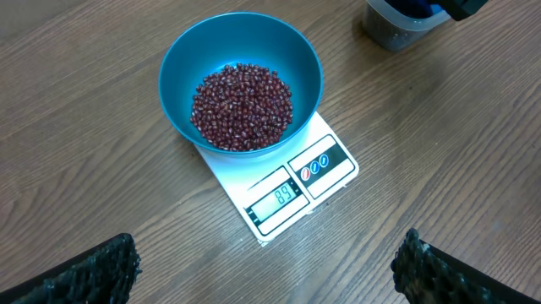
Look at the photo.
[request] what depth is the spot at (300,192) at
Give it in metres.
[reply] 0.326
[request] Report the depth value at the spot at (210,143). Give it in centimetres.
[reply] 30.9
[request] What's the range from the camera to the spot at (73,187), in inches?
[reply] 13.3
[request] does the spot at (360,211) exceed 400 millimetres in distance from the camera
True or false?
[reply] false
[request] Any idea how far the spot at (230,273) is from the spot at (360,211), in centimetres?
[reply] 17.1
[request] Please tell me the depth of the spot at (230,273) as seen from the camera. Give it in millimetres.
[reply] 310
